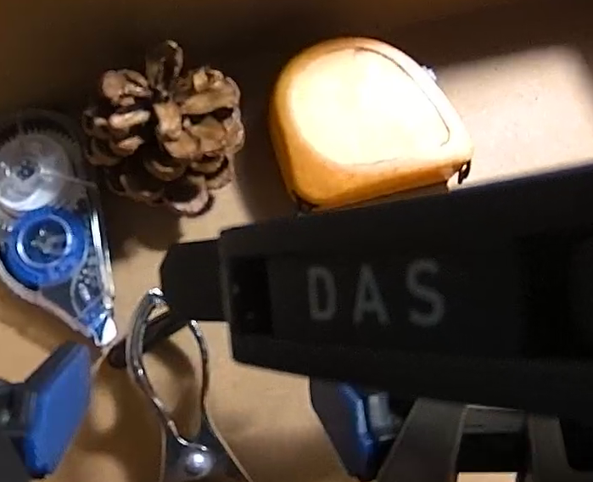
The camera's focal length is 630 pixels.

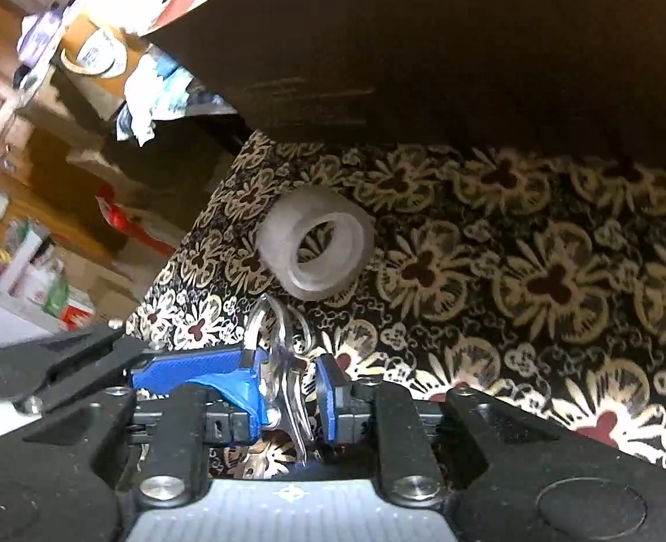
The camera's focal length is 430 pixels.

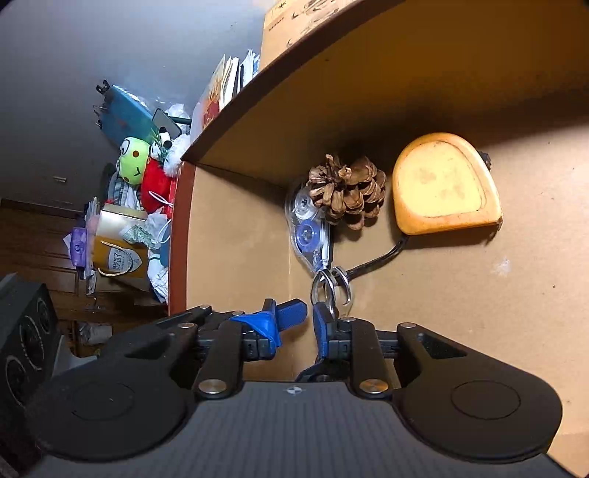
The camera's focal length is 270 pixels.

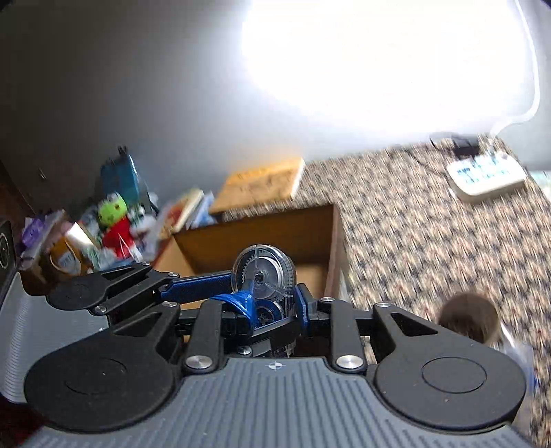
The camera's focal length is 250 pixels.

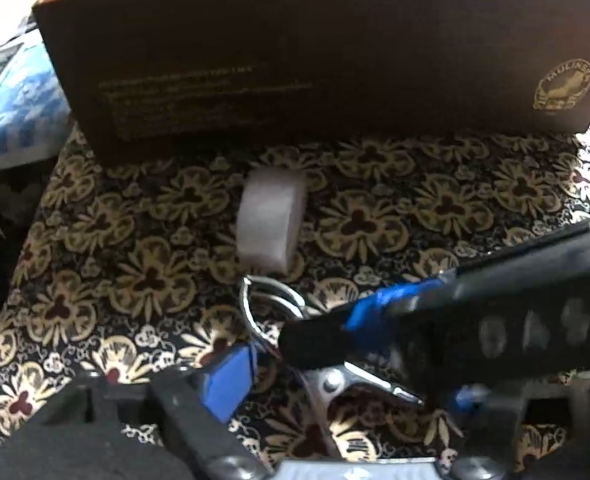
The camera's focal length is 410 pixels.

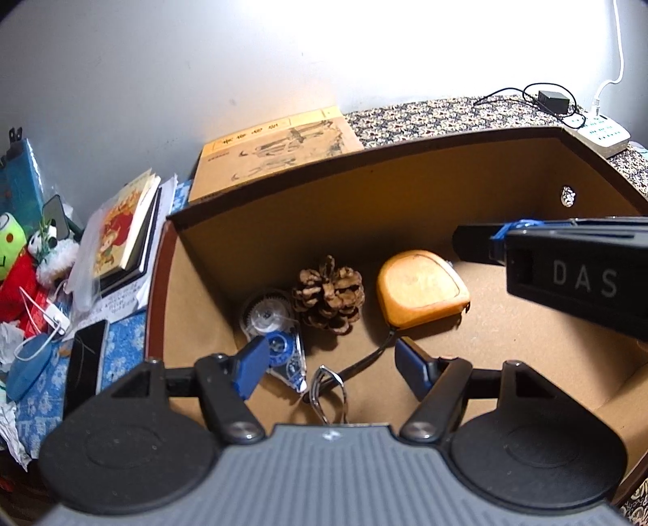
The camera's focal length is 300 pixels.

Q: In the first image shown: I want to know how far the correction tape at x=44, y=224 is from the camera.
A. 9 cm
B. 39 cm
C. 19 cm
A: C
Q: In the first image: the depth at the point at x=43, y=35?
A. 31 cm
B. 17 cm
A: B
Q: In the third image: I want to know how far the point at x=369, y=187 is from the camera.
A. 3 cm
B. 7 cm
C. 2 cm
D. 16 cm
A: D
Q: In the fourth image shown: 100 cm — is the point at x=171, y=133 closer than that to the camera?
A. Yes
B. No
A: A
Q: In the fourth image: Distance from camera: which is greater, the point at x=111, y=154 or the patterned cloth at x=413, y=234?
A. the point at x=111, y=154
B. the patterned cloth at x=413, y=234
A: A
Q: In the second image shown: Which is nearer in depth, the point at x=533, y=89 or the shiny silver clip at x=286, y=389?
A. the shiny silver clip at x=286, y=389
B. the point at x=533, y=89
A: B
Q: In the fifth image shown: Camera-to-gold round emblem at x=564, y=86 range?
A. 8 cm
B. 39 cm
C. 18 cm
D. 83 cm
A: C
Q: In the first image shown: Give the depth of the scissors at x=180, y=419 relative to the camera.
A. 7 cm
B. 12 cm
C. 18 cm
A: C
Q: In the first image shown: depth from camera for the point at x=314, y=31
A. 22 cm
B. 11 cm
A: A
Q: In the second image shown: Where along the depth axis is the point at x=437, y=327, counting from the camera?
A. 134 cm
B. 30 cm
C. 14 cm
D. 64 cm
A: C
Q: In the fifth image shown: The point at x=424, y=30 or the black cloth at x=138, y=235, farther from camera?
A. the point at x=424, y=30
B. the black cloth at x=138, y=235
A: B
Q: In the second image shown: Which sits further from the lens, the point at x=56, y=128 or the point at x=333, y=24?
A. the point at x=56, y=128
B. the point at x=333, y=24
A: A
